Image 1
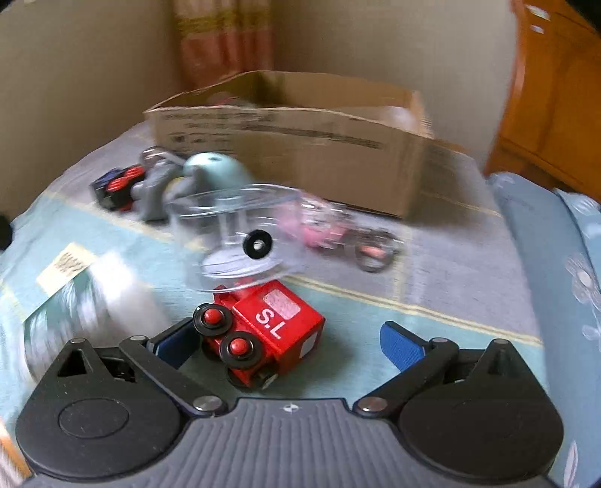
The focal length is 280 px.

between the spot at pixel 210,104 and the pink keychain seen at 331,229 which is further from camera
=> the spot at pixel 210,104
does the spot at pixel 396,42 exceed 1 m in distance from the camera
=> no
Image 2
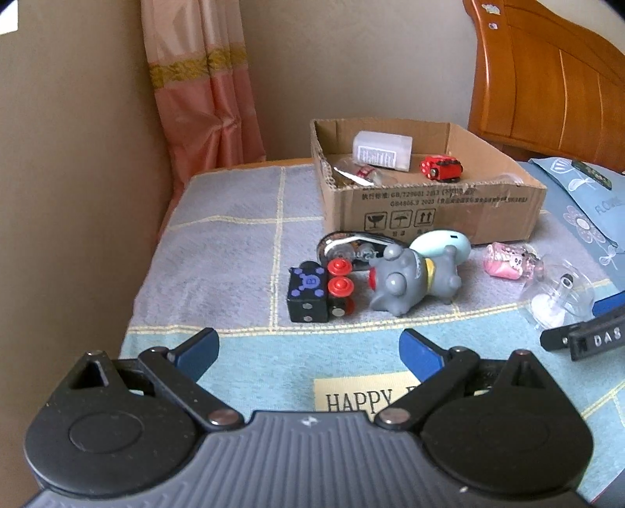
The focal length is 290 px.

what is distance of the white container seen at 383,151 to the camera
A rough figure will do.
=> approx. 0.37 m
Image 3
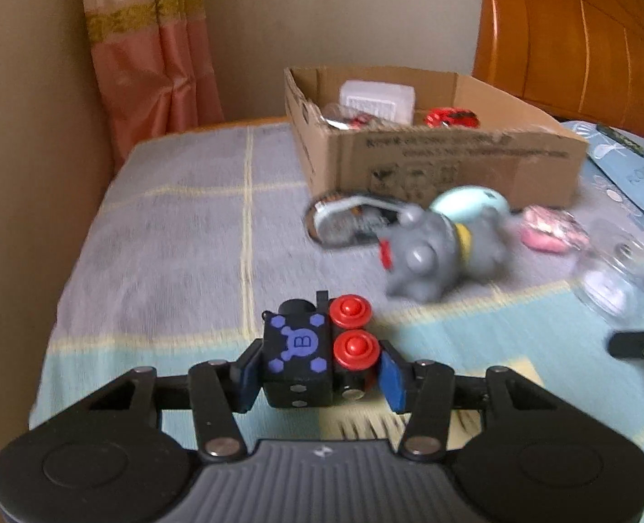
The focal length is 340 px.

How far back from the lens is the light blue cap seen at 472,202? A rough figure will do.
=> approx. 0.19 m
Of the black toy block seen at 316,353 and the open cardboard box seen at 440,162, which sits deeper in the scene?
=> the open cardboard box
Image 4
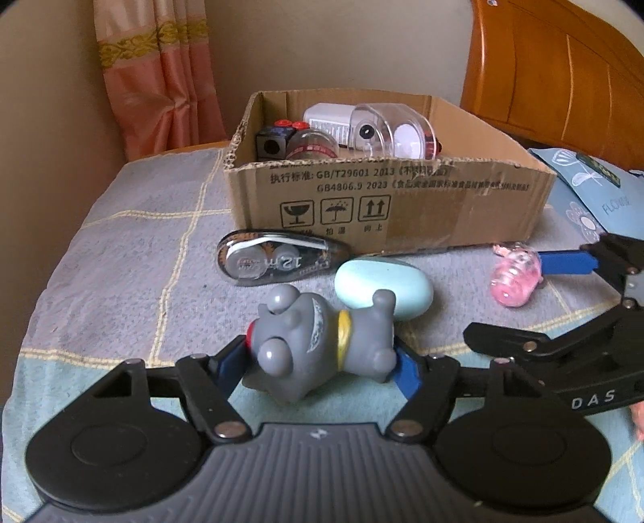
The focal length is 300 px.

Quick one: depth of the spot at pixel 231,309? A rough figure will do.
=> approx. 0.18 m
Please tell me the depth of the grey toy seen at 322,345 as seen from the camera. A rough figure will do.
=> approx. 0.12 m
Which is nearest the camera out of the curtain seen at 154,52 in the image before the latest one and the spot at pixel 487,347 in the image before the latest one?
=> the spot at pixel 487,347 in the image before the latest one
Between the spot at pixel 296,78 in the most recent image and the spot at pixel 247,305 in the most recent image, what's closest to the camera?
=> the spot at pixel 247,305 in the most recent image
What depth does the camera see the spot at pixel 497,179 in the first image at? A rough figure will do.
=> approx. 0.54 m
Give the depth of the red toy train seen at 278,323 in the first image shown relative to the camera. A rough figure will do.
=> approx. 0.11 m
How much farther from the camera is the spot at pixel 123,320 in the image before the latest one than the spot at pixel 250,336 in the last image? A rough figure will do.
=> 0.04 m
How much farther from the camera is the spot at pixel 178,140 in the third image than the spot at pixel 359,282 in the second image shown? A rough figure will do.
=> 0.10 m
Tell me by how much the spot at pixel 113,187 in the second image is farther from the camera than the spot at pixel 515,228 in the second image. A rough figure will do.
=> approx. 0.19 m
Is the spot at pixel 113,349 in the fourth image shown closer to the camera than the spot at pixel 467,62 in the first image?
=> yes
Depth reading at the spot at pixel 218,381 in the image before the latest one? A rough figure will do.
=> approx. 0.09 m
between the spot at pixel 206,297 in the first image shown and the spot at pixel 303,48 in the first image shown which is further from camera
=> the spot at pixel 303,48 in the first image shown
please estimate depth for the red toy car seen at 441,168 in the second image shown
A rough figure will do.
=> approx. 0.33 m
